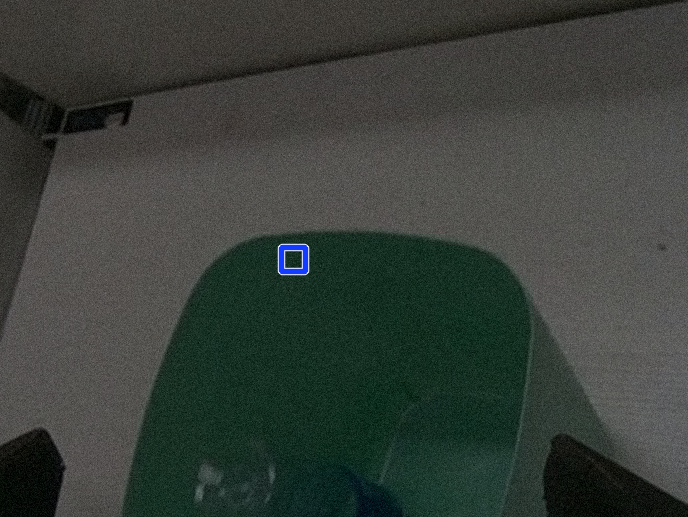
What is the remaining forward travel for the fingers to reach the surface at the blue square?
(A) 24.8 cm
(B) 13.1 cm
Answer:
A
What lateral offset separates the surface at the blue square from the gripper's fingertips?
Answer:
1.8 cm to the left.
